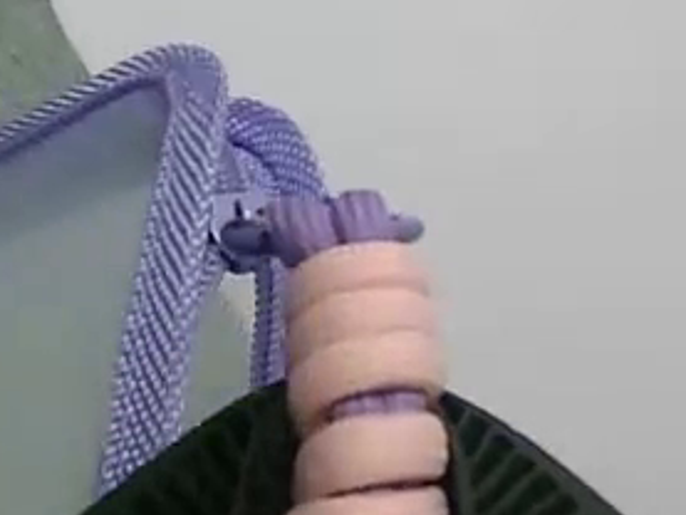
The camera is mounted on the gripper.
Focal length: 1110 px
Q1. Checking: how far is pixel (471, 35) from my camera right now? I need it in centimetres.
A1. 52.2

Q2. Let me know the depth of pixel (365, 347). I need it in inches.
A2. 4.3

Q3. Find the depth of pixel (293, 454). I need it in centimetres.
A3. 11.8

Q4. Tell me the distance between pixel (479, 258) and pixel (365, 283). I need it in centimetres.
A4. 43.4

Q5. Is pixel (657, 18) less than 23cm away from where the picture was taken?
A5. Nope

